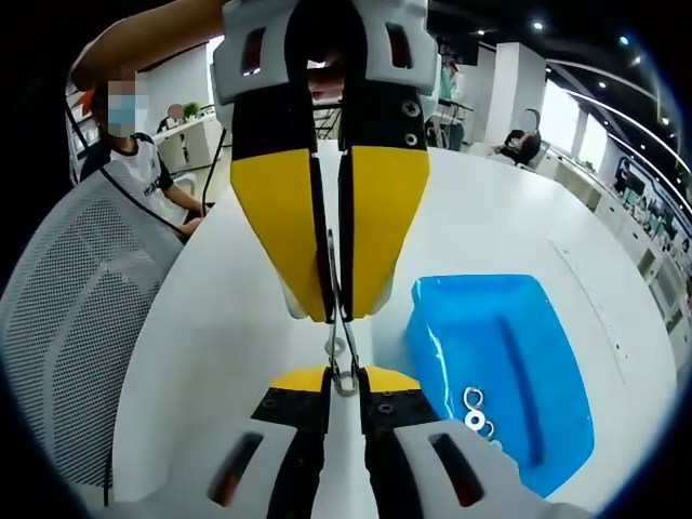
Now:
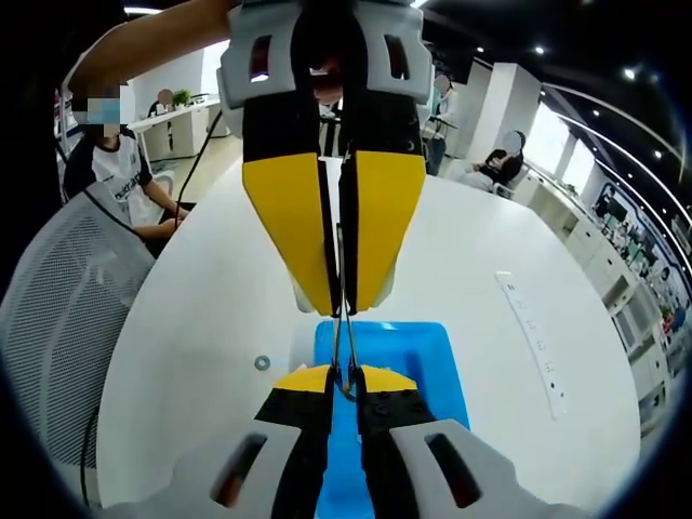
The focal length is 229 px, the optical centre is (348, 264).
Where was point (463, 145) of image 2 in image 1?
[478, 130]
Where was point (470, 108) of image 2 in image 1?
[482, 91]
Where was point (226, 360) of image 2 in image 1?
[285, 347]
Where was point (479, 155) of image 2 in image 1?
[497, 137]
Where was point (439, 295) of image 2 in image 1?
[507, 258]
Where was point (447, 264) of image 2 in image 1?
[504, 229]
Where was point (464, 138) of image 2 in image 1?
[478, 123]
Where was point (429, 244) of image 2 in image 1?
[483, 211]
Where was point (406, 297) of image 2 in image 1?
[477, 261]
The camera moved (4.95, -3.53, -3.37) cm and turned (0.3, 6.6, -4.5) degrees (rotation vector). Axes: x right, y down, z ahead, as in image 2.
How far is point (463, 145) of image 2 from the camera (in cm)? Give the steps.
Same point in image 1: (478, 130)
Lens distortion: too large to triangulate
Depth by eye ≈ 351.4 cm
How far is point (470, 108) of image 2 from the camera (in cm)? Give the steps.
Same point in image 1: (482, 91)
Lens distortion: too large to triangulate
Depth by eye ≈ 297.6 cm
